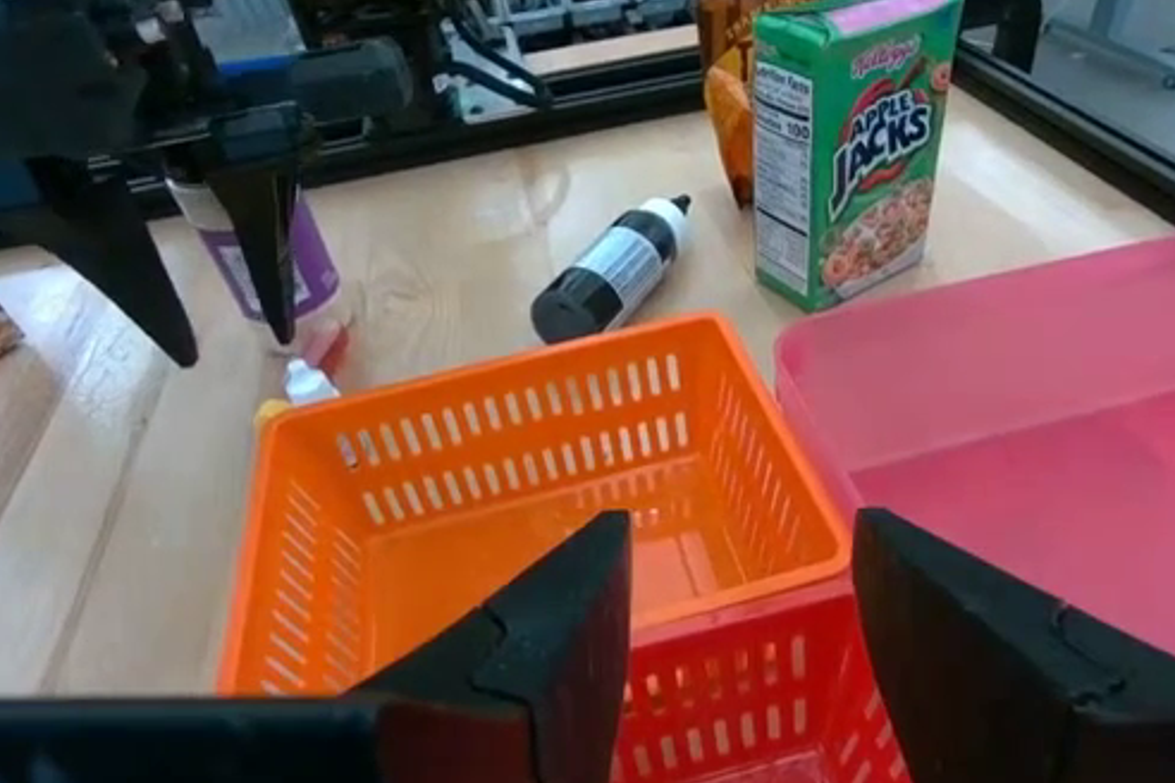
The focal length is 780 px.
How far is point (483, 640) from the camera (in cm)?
6.7
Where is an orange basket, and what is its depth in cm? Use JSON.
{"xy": [431, 476], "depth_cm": 26.8}
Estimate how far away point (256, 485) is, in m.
0.22
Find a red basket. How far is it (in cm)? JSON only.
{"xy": [753, 750], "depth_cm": 20.1}
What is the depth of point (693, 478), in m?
0.28
